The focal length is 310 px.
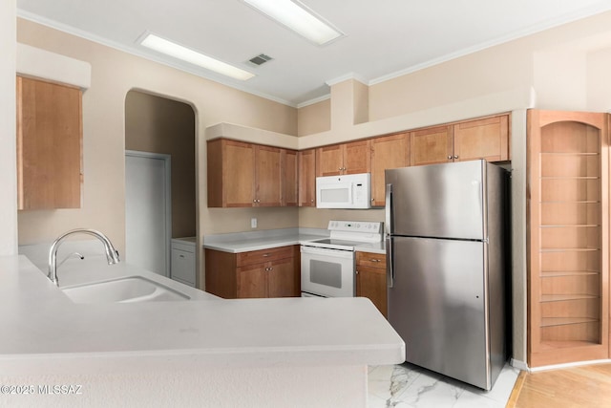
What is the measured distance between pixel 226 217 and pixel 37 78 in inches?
85.2

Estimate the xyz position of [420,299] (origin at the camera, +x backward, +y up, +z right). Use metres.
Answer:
(-2.45, -0.75, 0.91)

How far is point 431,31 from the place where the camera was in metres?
2.74

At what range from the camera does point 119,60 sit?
115 inches

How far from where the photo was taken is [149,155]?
13.7 feet

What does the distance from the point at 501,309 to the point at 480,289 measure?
48 centimetres

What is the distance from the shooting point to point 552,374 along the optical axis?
2398 mm

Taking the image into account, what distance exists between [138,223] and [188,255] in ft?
2.95

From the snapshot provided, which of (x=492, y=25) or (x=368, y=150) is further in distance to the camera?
(x=368, y=150)

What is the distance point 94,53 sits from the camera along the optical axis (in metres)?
2.76

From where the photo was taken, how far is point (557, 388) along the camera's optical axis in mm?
2215

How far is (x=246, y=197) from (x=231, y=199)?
216 millimetres

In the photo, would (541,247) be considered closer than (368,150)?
Yes

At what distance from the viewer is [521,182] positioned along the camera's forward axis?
97.4 inches

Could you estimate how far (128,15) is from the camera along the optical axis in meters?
2.48

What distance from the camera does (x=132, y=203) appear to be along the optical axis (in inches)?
160

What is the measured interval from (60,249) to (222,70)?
236cm

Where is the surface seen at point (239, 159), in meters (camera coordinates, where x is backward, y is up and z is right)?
(-3.56, 0.51, -0.76)

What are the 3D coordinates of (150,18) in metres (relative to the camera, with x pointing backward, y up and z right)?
(-2.52, 1.50, -1.26)

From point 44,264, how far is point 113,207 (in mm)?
689

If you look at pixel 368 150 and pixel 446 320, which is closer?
pixel 446 320
